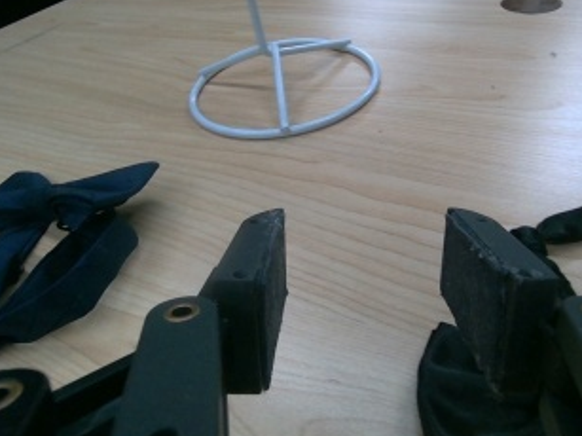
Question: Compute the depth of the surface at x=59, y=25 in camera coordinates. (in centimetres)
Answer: 48.8

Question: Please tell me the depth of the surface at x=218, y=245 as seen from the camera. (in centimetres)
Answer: 20.1

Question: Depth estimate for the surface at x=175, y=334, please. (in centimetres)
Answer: 6.4

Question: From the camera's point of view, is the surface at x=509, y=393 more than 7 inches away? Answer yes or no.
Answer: No.

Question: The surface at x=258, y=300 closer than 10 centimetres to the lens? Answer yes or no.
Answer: Yes.

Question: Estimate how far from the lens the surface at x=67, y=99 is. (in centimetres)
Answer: 34.4

